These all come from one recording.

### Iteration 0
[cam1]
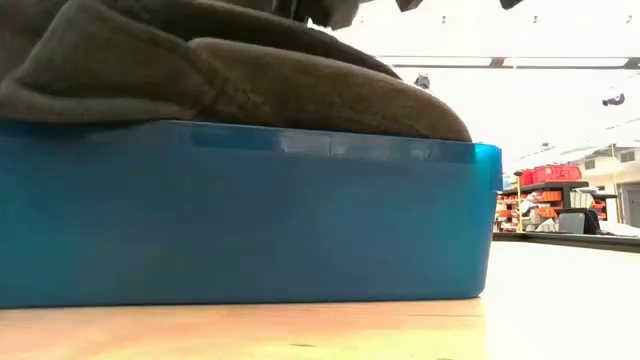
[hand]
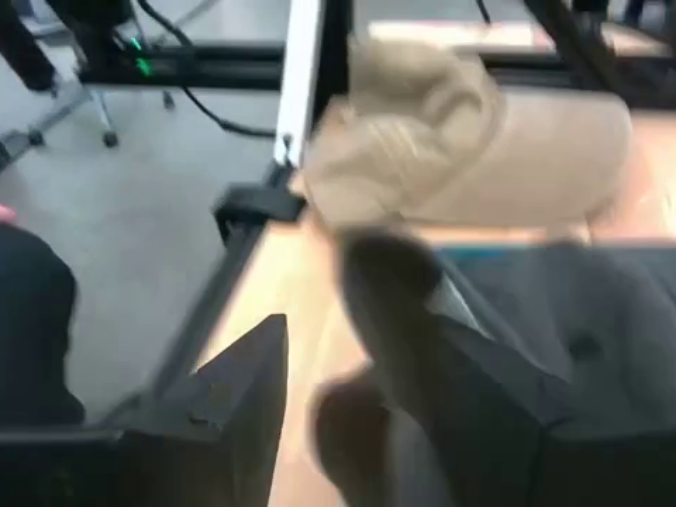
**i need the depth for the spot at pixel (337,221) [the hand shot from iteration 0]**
About 28.7 cm

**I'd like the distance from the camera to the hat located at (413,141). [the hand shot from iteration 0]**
About 28.8 cm


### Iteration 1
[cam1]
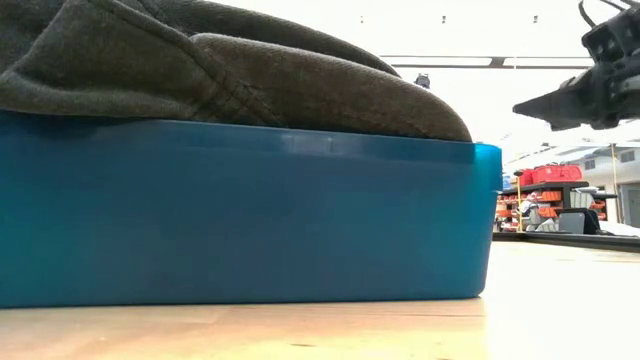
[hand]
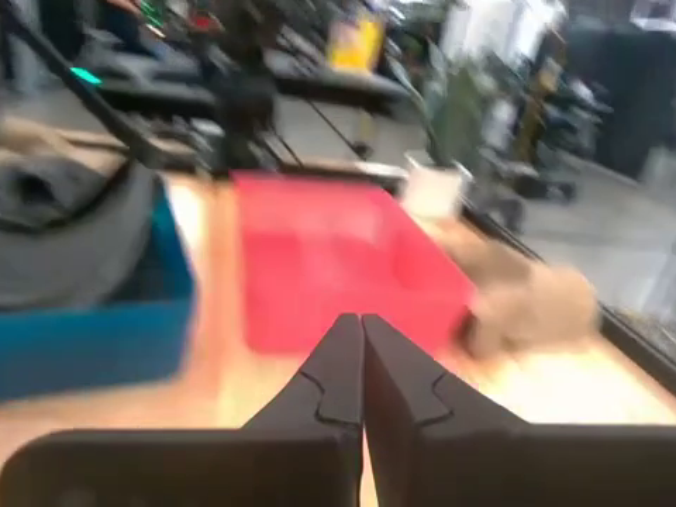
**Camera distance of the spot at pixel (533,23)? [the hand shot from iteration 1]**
About 442.1 cm

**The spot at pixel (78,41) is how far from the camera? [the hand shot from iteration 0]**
About 45.3 cm

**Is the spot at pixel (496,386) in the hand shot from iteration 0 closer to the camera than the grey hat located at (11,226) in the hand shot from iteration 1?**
Yep

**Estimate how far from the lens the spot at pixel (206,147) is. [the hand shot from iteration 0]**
About 206.4 cm

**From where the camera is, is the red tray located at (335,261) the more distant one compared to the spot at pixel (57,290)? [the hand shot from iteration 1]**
Yep

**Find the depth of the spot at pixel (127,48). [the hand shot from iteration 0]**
About 46.1 cm

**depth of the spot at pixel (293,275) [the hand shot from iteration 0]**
About 27.1 cm

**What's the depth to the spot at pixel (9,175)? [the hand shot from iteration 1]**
About 33.9 cm

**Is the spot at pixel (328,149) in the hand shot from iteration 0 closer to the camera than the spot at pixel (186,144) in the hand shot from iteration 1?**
Yep

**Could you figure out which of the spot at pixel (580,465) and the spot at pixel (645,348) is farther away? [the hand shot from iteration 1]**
The spot at pixel (645,348)

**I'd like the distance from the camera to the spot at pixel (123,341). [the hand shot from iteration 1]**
About 28.4 cm

